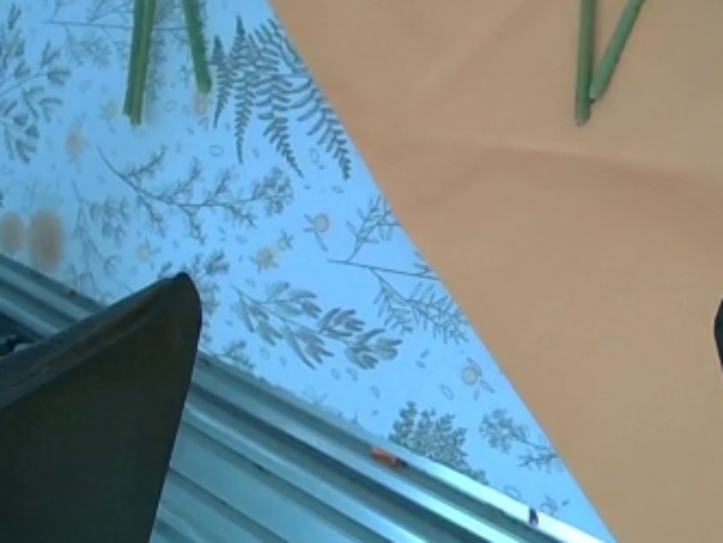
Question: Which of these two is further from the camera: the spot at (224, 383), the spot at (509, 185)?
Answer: Out of the spot at (224, 383) and the spot at (509, 185), the one further from the camera is the spot at (224, 383).

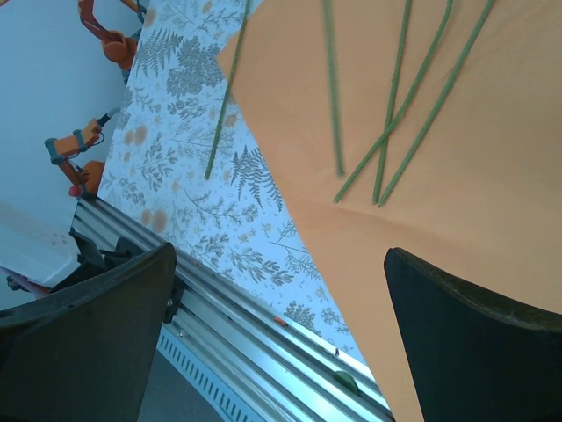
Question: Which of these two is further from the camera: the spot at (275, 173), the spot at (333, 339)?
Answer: Out of the spot at (275, 173) and the spot at (333, 339), the one further from the camera is the spot at (275, 173).

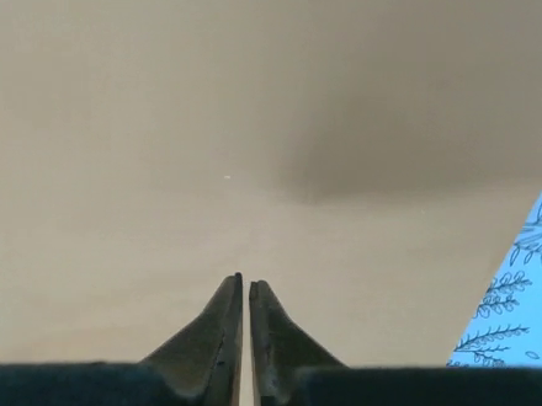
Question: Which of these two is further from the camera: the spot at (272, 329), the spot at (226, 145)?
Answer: Out of the spot at (272, 329) and the spot at (226, 145), the one further from the camera is the spot at (226, 145).

